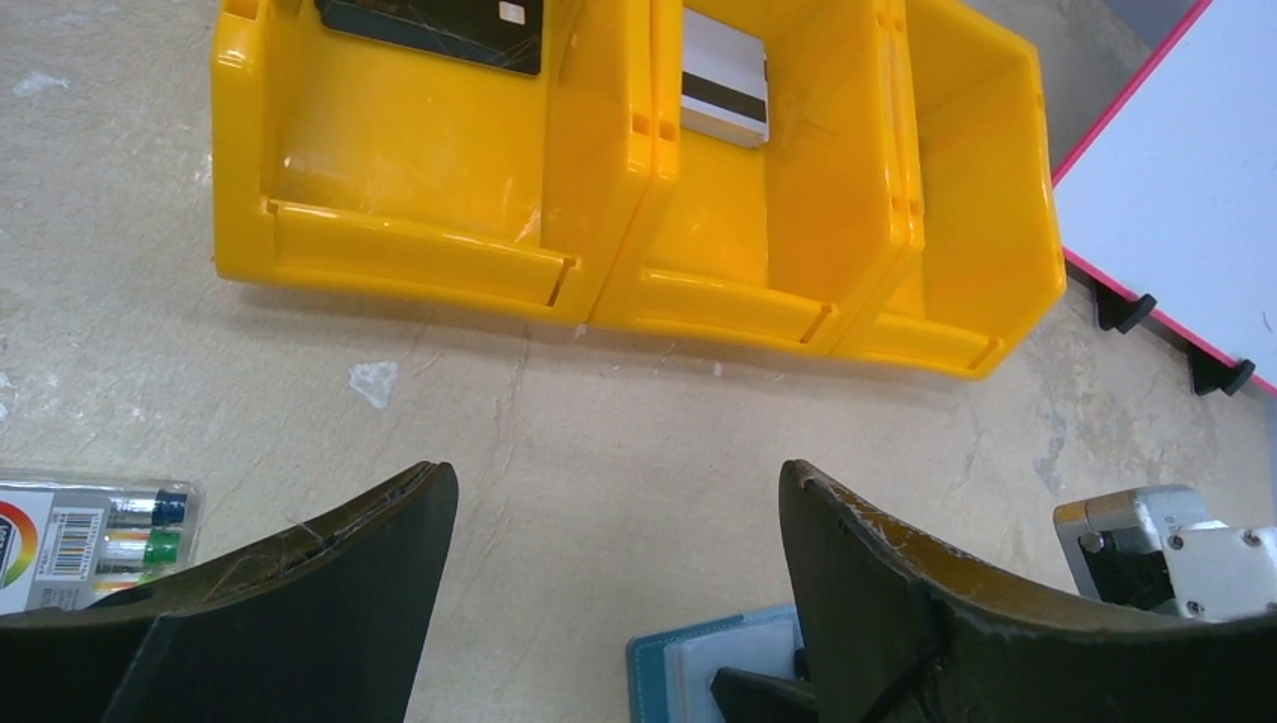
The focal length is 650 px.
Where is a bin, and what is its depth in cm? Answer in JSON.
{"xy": [432, 176], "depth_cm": 25.2}
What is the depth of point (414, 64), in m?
0.255
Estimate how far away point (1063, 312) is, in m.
0.464
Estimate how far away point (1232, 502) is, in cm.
54.8
